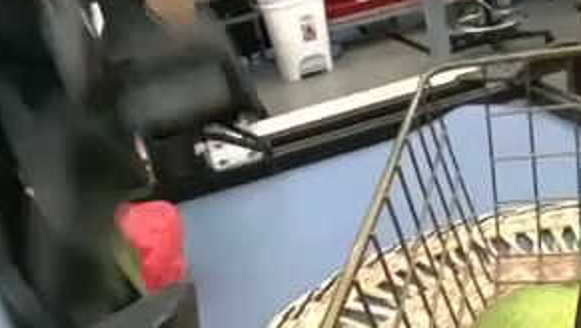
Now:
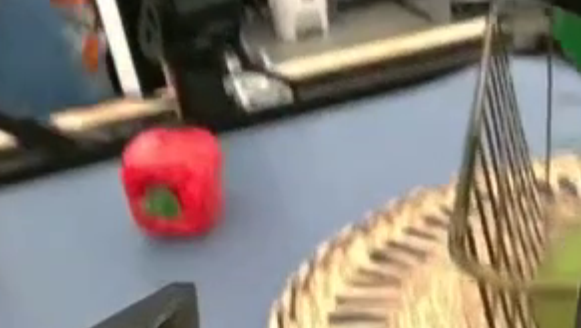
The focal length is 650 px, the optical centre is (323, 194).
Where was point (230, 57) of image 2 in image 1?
[204, 122]
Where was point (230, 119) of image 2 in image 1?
[203, 182]
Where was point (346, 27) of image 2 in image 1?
[350, 64]
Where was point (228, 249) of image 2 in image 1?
hidden
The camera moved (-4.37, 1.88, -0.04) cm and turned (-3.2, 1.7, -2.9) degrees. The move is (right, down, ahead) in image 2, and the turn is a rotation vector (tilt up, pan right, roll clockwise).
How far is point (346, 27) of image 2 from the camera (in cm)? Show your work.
In image 1: (350, 64)
Lens distortion: small
With the camera's turn undone = (350, 64) rotated by (3.2, -1.7, 2.9) degrees = (338, 27)
Disparity in x = 338 − 346 = -8 px, too small to triangulate
Depth ≈ 360.3 cm
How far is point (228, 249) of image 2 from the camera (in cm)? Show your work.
In image 1: hidden, so can't triangulate
Depth ≈ 43.2 cm
